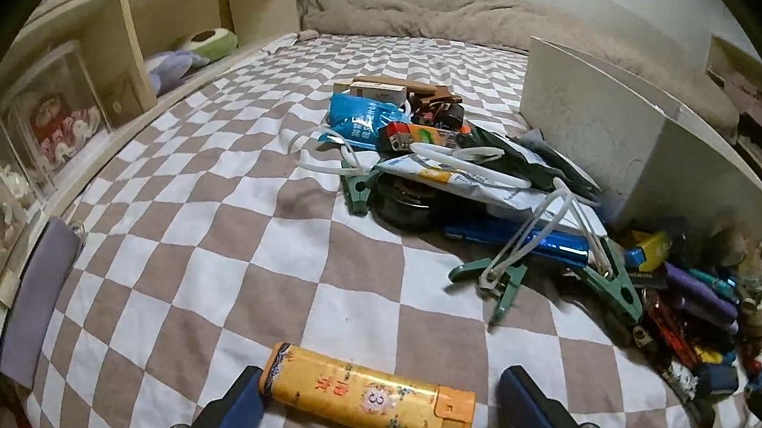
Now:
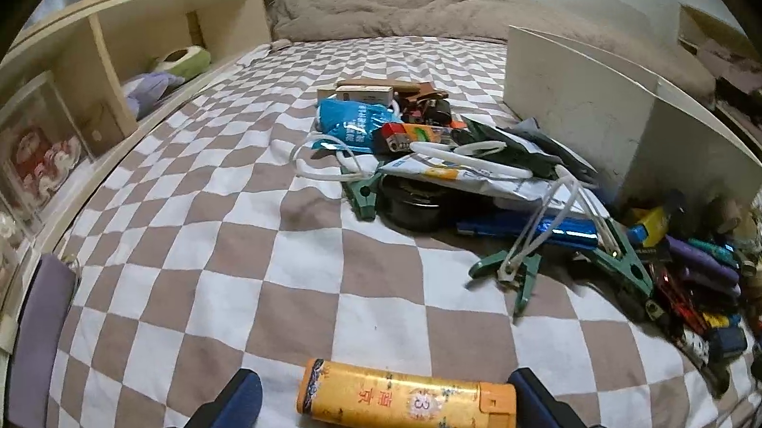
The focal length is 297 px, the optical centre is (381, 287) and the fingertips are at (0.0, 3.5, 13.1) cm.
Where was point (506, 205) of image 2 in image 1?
[498, 213]
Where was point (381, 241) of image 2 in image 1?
[368, 237]
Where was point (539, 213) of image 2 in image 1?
[530, 224]
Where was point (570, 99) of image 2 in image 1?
[584, 114]
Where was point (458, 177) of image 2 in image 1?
[450, 180]
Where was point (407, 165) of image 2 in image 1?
[403, 164]
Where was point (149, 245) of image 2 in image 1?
[152, 218]
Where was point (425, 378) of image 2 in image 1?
[385, 374]
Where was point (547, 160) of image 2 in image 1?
[547, 172]
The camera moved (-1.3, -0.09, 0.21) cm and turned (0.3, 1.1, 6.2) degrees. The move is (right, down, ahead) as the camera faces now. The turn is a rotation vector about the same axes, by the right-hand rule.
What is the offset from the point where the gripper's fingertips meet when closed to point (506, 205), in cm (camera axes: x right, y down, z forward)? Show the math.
In image 1: (498, 213)
Lens distortion: too large to triangulate
Depth by eye: about 14.3 cm
Right of the camera: about 6.6 cm
Down from the camera: about -4.4 cm
From the fingertips = (right, down, depth) - fingertips = (6.6, -4.4, 14.3) - (0.0, 3.5, 13.1) = (6.6, -7.9, 1.2) cm
Between the fingers? no
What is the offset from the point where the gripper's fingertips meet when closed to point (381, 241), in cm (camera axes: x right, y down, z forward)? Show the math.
In image 1: (368, 237)
Lens distortion: small
With the camera's turn undone = (368, 237) rotated by (-0.3, -1.1, -6.2) degrees = (357, 241)
Disparity in x = 357 - 381 = -24 px
Pixels from centre = 357 - 381 = -24 px
Depth = (focal length * move right - pixels from centre * move ahead) / disparity = (297 * (-1.3) - (-24) * 0.21) / (-24) = (-386.1 - (-5.04)) / (-24) = -381.06 / (-24) = 15.9 cm
Right of the camera = (x - centre x) * depth / focal length = (381 - 381) * 15.9 / 297 = 0.0 cm
Down from the camera = (y - centre y) * depth / focal length = (241 - 287) * 15.9 / 297 = -2.5 cm
From the fingertips = (right, down, depth) - fingertips = (0.0, -2.5, 15.9) - (0.0, 3.5, 13.1) = (0.0, -6.0, 2.8) cm
Between the fingers? no
